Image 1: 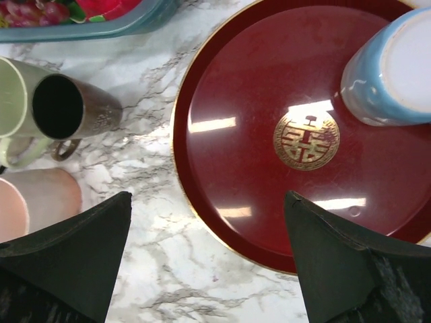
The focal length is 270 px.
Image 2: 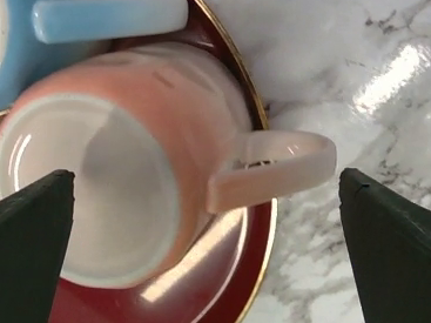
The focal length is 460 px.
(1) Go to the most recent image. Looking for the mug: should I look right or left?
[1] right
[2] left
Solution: [2] left
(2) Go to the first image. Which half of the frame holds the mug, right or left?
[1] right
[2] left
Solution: [1] right
